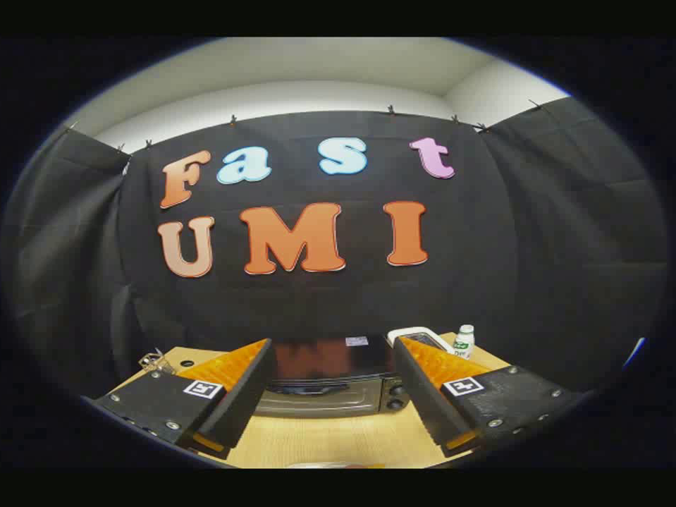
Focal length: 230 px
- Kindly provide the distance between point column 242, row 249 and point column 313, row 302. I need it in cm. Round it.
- Roughly 38 cm.
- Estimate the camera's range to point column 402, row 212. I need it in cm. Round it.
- About 92 cm.
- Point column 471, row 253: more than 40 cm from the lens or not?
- yes
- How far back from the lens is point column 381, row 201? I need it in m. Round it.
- It's about 0.92 m away.
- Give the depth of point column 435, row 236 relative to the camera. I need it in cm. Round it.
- I'd estimate 92 cm.
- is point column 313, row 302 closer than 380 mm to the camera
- no
